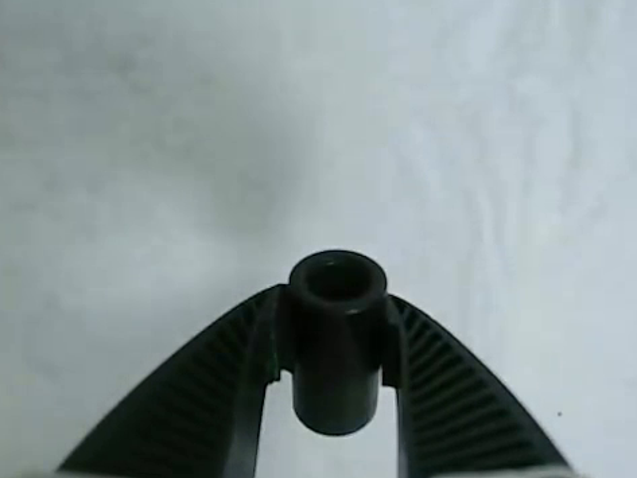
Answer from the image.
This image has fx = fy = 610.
[INFO] estimated 3D distance, point <107, 201> to point <298, 66> (centimetres): 6.4
[INFO] less depth (point <270, 475> vs point <547, 237>): point <547, 237>
[INFO] point <270, 271> distance to camera (centimetres): 17.1
[INFO] real distance point <270, 271> to point <547, 237> (centimetres): 7.6
[INFO] real distance point <287, 396> to point <270, 475> (centimetres): 2.9
[INFO] more distant: point <586, 147> or point <287, 396>: point <287, 396>
[INFO] camera range to point <298, 66> (centimetres): 15.1
